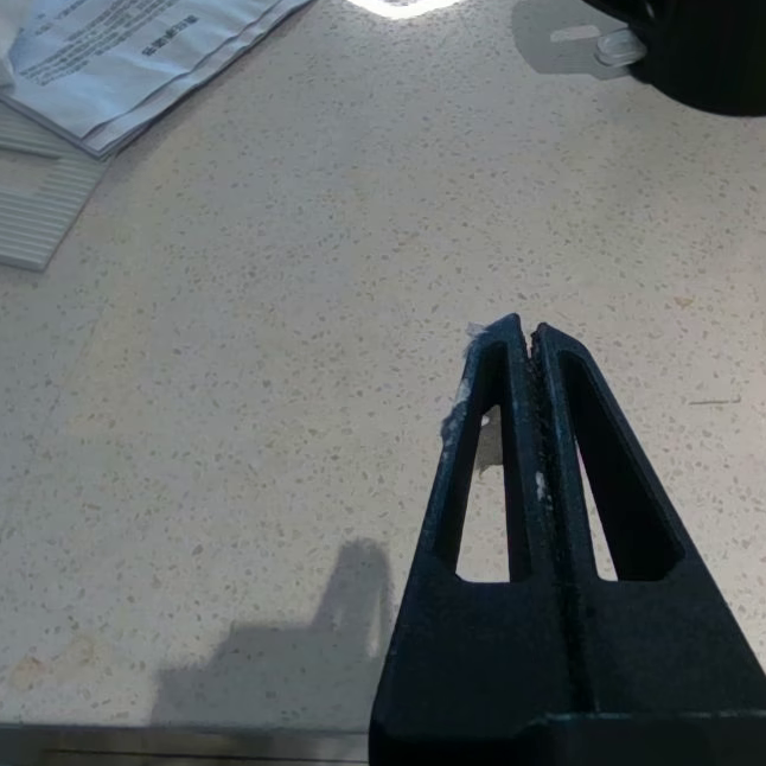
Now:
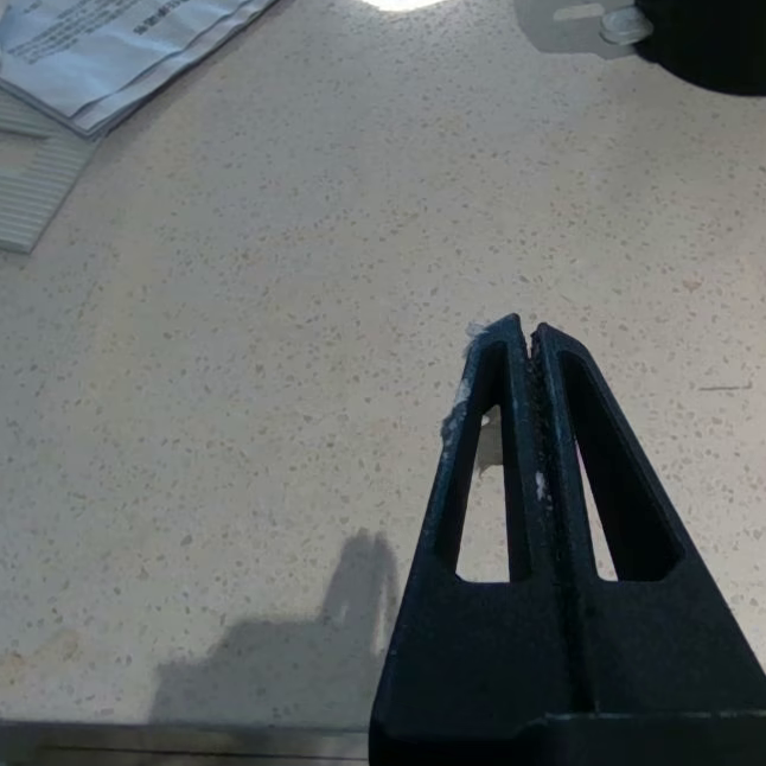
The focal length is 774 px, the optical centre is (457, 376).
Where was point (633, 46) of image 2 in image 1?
[627, 68]
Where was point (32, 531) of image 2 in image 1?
[49, 542]
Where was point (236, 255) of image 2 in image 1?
[243, 273]
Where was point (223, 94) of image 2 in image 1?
[229, 114]
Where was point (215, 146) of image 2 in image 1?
[222, 166]
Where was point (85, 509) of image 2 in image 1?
[100, 520]
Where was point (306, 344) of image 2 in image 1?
[311, 360]
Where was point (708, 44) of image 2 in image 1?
[699, 67]
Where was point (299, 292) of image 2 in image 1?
[304, 309]
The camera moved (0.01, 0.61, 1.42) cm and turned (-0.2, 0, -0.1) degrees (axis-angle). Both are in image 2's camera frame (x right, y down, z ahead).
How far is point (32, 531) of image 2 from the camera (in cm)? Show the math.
In image 1: (49, 542)
Lens distortion: small
Without the rotation = (49, 542) rotated by (0.2, 0, 0.1) degrees = (49, 538)
Shift in x = 49 − 32 = 17 px
Pixels from centre = 49 − 457 = -408 px
Depth = (focal length × move right − pixels from centre × move ahead) ÷ shift = (774 × 0.01 − (-408) × 1.42) ÷ 17 = (7.74 − (-579.36)) ÷ 17 = 587.1 ÷ 17 = 34.5 cm
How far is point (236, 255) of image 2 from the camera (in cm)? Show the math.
In image 1: (243, 273)
Lens distortion: small
Without the rotation = (243, 273) rotated by (0.2, 0, 0.1) degrees = (243, 270)
Shift in y = 270 − 255 = 15 px
Pixels from centre = 270 − 376 = -106 px
Depth = (focal length × move down − pixels from centre × move ahead) ÷ shift = (774 × 0.61 − (-106) × 1.42) ÷ 15 = (472.14 − (-150.52)) ÷ 15 = 622.66 ÷ 15 = 41.5 cm
